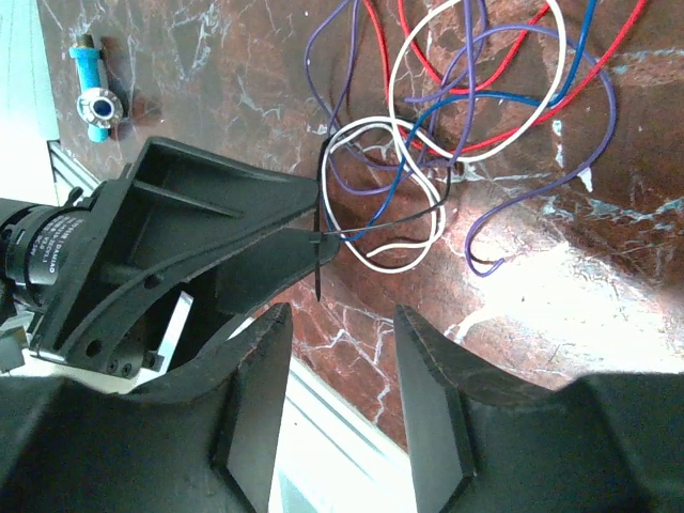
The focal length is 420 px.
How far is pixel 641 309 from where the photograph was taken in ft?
0.503

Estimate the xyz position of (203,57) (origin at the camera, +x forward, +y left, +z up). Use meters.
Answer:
(0.310, 0.105, 0.151)

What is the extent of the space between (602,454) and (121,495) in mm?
47

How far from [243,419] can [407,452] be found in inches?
8.32

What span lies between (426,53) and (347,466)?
0.902ft

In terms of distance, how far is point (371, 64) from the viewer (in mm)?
209

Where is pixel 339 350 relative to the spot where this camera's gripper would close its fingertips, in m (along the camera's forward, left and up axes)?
(0.135, -0.002, -0.043)

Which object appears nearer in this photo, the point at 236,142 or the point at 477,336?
the point at 477,336

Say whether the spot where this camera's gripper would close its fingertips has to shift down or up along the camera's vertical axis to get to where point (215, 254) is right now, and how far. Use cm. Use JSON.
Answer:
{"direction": "up", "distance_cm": 2.0}

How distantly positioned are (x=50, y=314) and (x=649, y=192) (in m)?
0.222

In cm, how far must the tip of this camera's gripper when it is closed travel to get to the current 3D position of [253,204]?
6.2

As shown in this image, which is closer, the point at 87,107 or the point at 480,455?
the point at 480,455

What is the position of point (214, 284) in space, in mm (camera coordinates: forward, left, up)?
(233, 73, -14)

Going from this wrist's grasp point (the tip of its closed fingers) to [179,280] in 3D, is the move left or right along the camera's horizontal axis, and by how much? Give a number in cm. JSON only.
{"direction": "left", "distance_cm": 6.3}

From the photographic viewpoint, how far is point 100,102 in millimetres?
412

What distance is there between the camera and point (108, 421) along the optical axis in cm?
4.2

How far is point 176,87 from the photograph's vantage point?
34.8cm

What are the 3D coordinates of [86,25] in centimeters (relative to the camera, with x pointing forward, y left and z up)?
(45.1, 28.1, 25.5)

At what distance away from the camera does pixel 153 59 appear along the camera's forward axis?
1.198 feet

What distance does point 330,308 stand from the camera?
0.279m

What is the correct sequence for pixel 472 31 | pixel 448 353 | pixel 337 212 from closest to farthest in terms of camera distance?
pixel 448 353, pixel 472 31, pixel 337 212

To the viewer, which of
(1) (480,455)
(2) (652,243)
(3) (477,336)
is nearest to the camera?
(1) (480,455)

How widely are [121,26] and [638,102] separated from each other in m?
0.434

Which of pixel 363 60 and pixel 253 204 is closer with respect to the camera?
pixel 253 204

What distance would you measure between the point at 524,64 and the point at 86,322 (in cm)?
19.3

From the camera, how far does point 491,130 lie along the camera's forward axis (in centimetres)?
17.6

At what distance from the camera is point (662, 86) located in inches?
5.28
